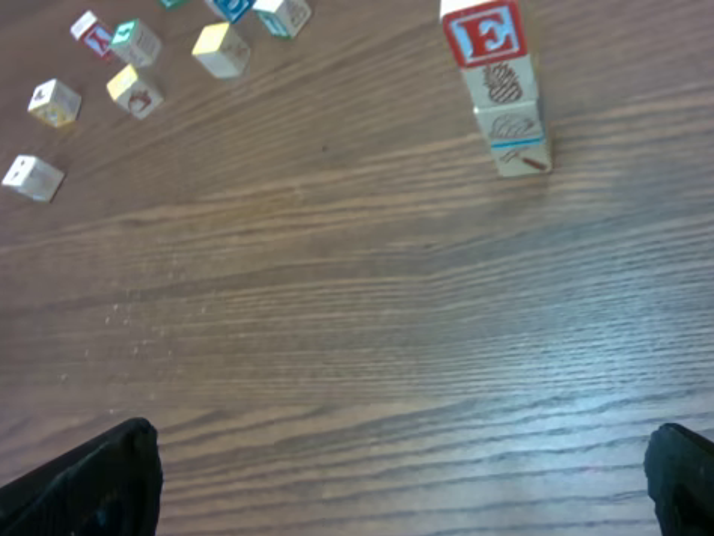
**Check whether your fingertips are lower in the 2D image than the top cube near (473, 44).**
Yes.

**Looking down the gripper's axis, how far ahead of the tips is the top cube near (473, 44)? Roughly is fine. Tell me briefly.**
Around 15 cm to go.

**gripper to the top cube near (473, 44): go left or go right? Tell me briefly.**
The top cube near (473, 44)? right.

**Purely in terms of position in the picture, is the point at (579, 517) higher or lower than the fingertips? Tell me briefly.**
In the picture, the point at (579, 517) appears lower than the fingertips.

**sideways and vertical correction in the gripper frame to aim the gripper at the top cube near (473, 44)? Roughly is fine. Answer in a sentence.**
It's 2 cm right and 7 cm up in the gripper's frame.

